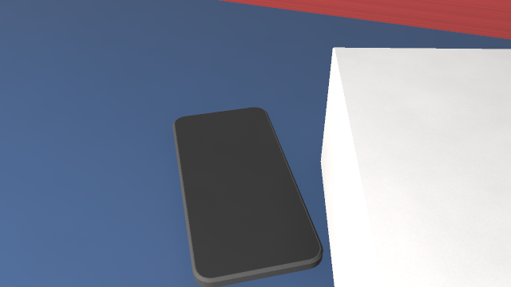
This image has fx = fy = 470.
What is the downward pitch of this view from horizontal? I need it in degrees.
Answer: 39 degrees.
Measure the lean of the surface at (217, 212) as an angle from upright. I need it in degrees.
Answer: 90 degrees.
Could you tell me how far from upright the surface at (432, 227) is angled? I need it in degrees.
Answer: 90 degrees.
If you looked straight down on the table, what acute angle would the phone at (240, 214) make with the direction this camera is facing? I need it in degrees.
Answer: 12 degrees.
